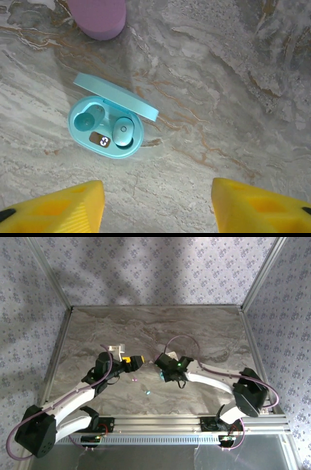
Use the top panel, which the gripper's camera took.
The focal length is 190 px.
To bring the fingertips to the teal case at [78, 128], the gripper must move 6.0 centimetres left, 0.3 centimetres up and 5.6 centimetres forward.
